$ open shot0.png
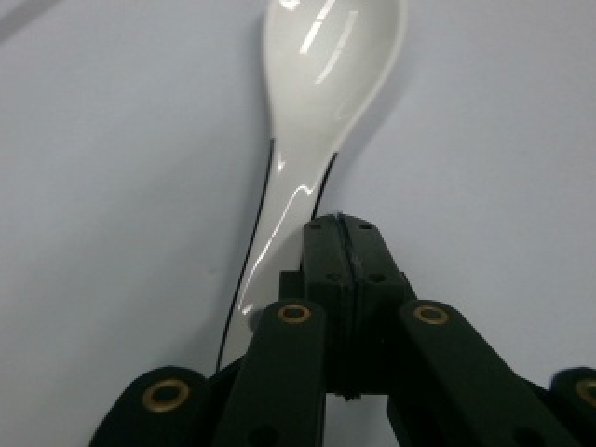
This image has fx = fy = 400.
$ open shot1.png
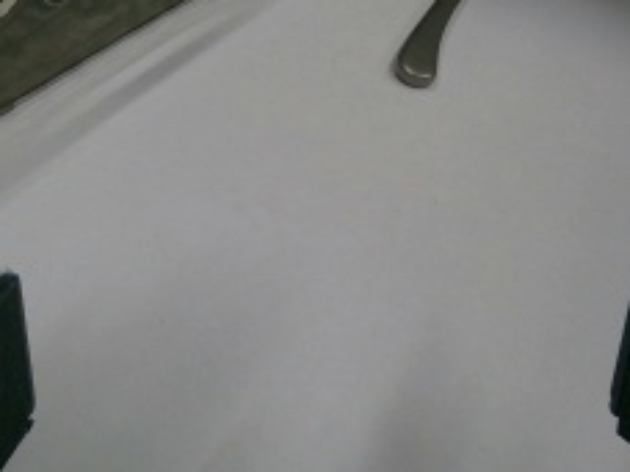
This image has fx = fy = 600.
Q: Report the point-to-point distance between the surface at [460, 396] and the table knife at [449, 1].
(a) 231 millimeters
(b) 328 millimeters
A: a
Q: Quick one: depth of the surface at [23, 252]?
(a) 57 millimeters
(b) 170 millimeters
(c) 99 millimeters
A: b
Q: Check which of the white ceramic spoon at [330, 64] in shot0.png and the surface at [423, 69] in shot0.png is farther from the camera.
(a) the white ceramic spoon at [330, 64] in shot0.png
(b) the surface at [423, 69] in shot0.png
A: b
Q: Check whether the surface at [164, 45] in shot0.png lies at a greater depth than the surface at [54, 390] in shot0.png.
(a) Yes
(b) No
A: a
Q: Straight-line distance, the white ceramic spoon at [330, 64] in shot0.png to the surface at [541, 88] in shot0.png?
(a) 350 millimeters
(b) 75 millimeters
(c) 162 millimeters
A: b
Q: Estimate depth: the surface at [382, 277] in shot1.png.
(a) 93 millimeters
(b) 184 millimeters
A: b
